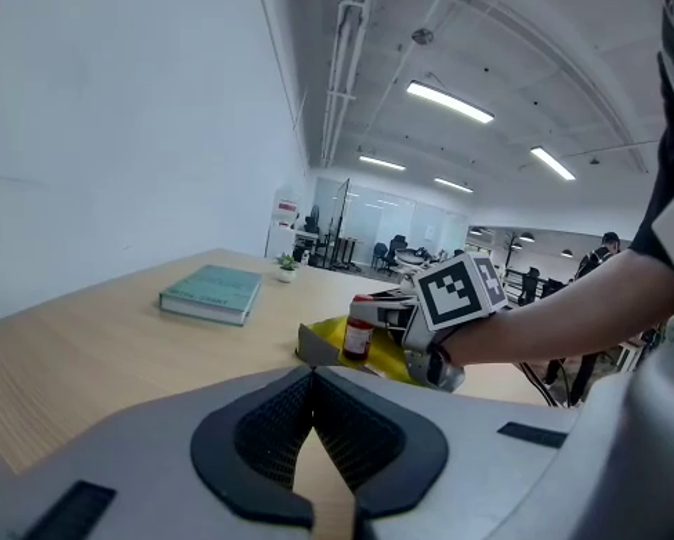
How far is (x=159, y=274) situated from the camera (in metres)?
0.460

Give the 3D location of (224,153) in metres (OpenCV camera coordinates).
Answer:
(-0.559, -0.590, 0.870)

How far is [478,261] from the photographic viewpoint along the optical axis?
198 mm

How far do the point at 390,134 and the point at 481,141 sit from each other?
2.226 meters

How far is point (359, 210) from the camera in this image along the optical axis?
5.321 meters

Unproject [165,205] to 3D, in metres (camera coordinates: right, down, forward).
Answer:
(-0.575, -0.218, 0.545)

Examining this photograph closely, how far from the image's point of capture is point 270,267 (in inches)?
32.80

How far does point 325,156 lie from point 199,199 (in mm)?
5022

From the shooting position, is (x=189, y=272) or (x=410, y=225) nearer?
(x=189, y=272)

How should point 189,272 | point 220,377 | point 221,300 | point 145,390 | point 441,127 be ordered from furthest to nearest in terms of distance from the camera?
point 441,127
point 189,272
point 221,300
point 220,377
point 145,390

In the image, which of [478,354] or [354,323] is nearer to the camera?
[478,354]

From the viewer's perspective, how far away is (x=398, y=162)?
16.584ft

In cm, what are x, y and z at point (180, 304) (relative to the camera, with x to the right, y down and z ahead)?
(-28.9, 6.8, 32.3)

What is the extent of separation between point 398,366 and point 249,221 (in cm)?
153.6

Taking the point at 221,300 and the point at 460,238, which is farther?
the point at 460,238

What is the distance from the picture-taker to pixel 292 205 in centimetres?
234.7

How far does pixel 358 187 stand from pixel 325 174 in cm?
97.5

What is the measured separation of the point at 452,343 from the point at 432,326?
0.137ft

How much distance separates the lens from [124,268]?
1.358 ft

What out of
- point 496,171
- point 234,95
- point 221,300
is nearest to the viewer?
point 221,300

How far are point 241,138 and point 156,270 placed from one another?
3.068 ft

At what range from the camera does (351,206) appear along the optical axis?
533.9 centimetres

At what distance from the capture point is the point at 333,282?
834 millimetres
